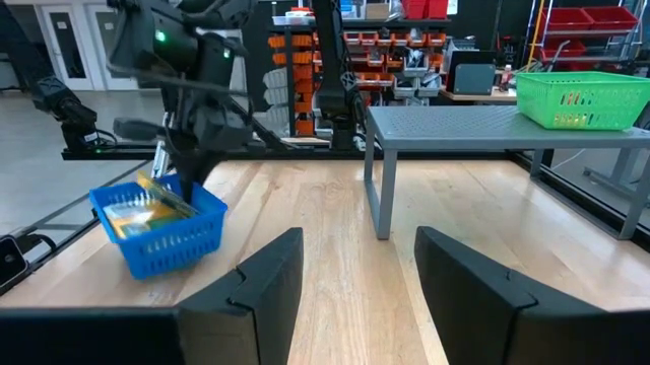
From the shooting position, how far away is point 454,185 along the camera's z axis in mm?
587

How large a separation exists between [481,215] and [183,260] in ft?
1.337

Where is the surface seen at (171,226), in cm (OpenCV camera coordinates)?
(-16.0, 4.4, 33.7)

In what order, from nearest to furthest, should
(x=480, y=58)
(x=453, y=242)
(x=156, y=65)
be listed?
(x=453, y=242) → (x=156, y=65) → (x=480, y=58)

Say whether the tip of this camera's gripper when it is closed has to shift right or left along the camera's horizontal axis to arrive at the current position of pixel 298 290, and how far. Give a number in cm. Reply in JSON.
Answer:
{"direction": "left", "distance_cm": 1.8}

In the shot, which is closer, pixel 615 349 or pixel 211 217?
pixel 615 349

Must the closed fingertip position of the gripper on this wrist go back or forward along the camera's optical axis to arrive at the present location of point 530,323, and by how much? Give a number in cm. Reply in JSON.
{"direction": "back", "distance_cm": 5.5}

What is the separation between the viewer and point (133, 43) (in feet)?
1.032

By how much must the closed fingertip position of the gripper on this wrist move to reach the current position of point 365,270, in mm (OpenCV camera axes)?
(33, 78, 257)

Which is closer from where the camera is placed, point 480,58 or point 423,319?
point 423,319

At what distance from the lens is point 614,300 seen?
1.035 ft

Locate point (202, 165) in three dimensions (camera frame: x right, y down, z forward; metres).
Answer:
(-0.156, -0.023, 0.413)

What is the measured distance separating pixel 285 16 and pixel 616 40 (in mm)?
3526

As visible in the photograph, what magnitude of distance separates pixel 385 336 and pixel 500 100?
2.090m

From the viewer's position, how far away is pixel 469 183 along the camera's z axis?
596mm

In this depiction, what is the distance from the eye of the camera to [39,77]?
678 millimetres

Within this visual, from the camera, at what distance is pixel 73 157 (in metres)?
0.748

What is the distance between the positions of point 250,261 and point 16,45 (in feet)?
2.886

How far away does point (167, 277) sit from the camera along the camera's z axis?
36.0 centimetres

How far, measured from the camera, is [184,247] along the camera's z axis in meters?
0.362

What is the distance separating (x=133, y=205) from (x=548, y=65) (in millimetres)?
4115

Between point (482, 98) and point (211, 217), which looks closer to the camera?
point (211, 217)

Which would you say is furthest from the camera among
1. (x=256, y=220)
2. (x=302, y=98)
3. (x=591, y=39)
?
(x=591, y=39)

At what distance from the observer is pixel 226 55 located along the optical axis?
38.7 cm

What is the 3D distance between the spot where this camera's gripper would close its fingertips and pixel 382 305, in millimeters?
234

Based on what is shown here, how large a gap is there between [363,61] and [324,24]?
1.697 m

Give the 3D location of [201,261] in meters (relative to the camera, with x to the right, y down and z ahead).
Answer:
(-0.147, 0.092, 0.387)
